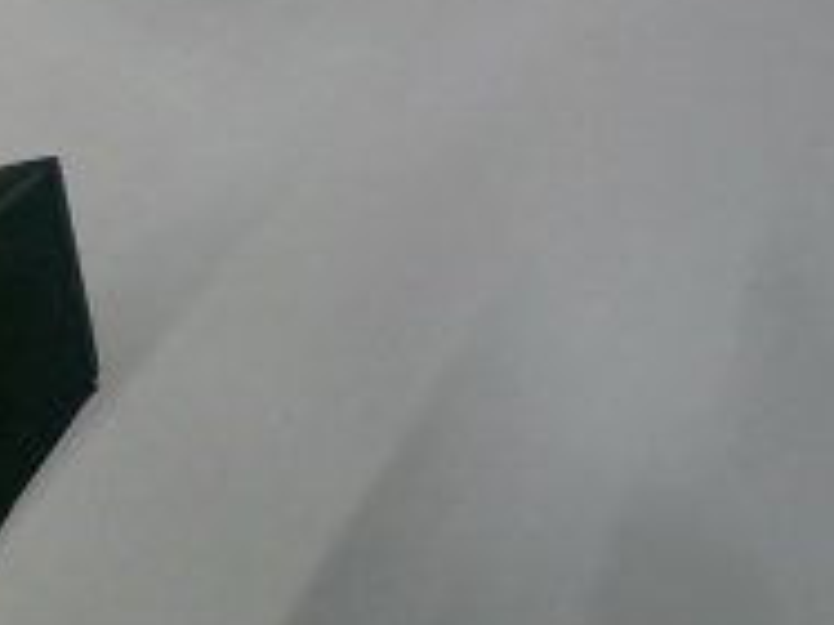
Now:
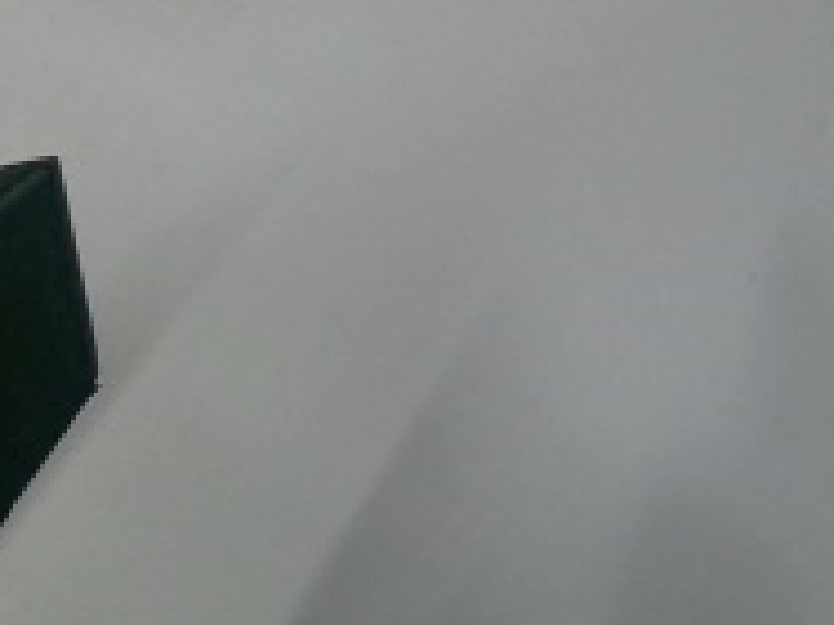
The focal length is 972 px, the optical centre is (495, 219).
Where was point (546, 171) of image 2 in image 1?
[549, 181]
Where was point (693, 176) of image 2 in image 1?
[695, 188]
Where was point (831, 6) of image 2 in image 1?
[833, 24]
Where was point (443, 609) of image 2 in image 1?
[441, 612]
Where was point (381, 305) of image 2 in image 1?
[383, 310]
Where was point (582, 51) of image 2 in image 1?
[586, 62]
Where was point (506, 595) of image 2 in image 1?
[504, 600]
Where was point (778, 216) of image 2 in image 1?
[778, 230]
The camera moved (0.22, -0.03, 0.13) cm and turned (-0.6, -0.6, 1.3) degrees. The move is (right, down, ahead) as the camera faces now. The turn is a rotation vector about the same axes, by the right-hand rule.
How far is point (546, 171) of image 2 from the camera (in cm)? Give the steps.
Same point in image 1: (549, 181)
Lens distortion: small
Without the rotation = (549, 181) rotated by (0.6, 0.6, -1.3) degrees = (558, 169)
Disparity in x = 558 - 546 = 12 px
Pixels from centre = 558 - 495 = 63 px
Depth = (focal length · move right - pixels from centre · move ahead) / disparity = (972 · 0.22 - 63 · 0.13) / 12 = (213.84 - 8.19) / 12 = 205.65 / 12 = 17.1 cm
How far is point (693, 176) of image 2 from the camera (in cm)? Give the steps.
Same point in image 1: (695, 188)
Lens distortion: small
Without the rotation = (695, 188) rotated by (0.6, 0.6, -1.3) degrees = (705, 173)
Disparity in x = 705 - 693 = 12 px
Pixels from centre = 705 - 495 = 210 px
Depth = (focal length · move right - pixels from centre · move ahead) / disparity = (972 · 0.22 - 210 · 0.13) / 12 = (213.84 - 27.3) / 12 = 186.54 / 12 = 15.5 cm
